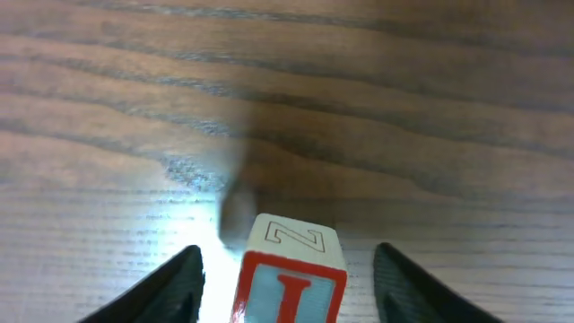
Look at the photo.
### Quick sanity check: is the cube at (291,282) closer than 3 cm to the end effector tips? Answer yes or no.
Yes.

